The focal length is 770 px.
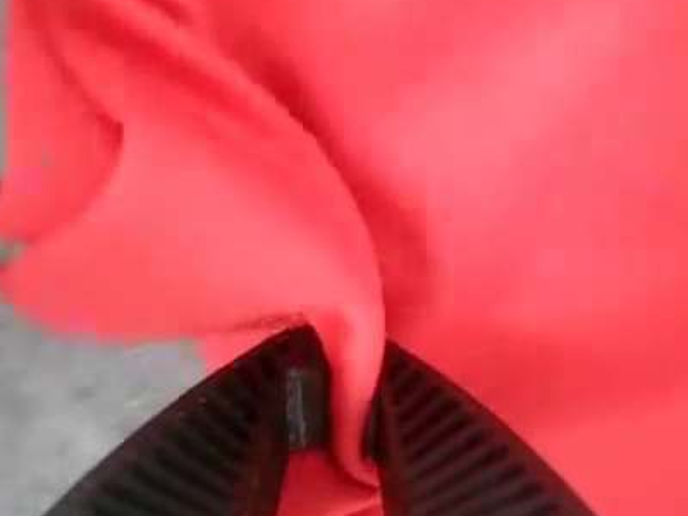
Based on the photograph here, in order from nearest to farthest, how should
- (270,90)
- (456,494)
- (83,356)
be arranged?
1. (456,494)
2. (270,90)
3. (83,356)

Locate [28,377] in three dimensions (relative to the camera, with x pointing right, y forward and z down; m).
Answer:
(-0.058, 0.148, 0.022)

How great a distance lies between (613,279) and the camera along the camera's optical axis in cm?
13.2

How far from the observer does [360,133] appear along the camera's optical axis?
11.9cm

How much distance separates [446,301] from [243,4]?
58 mm

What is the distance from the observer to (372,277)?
4.83 inches

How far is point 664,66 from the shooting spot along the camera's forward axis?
0.12m

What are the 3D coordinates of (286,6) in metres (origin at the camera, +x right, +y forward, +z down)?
(-0.008, 0.111, -0.036)

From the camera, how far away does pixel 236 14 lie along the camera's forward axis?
0.368 feet

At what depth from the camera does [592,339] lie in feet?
0.44

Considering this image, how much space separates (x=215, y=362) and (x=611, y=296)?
0.07 metres

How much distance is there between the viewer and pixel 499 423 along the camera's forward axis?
0.10 metres

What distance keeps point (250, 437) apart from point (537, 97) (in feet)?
0.22

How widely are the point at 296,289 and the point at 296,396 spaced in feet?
0.06

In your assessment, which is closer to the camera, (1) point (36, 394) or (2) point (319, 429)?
(2) point (319, 429)

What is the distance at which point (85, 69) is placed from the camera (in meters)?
0.11

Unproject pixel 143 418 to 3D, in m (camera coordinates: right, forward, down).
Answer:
(-0.038, 0.152, 0.031)

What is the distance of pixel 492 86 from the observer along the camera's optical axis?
4.58 inches

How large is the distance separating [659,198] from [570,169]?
17 millimetres

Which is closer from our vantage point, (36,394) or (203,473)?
(203,473)

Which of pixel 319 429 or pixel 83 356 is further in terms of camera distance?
pixel 83 356

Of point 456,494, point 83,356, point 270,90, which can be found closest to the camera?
point 456,494

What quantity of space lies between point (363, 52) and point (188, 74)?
0.03 m
